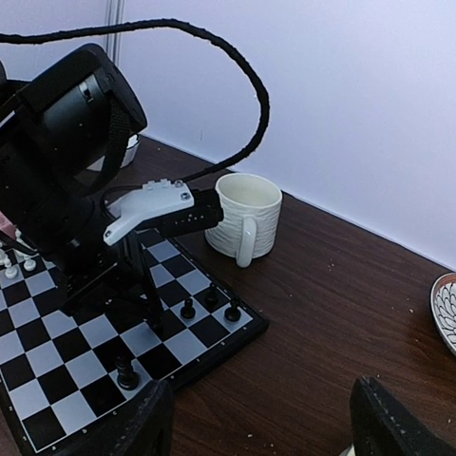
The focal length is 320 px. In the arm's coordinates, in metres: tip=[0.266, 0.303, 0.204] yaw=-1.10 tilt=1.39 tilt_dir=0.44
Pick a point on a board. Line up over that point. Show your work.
Board: at (91, 351)
Where the gripper would land: below the picture
Offset right in the picture ≈ -0.133 m
Offset up in the picture ≈ 0.104 m
Picture right, in the arm's axes = (cos(yaw), sin(yaw)) = (cos(-1.10), sin(-1.10)) = (0.454, -0.891)
Picture up, in the arm's axes = (-sin(yaw), cos(yaw)) = (0.891, 0.454)
Move = offset right × picture right + offset up × picture up = -0.133 × (0.454, -0.891) + 0.104 × (0.891, 0.454) = (0.032, 0.166) m
New position = tip + move = (0.266, 0.303) + (0.032, 0.166) = (0.298, 0.469) m
Length of the move = √(0.032² + 0.166²) = 0.169 m
Lined up to begin with (within 0.02 m)? 0.169 ≥ 0.02, so no
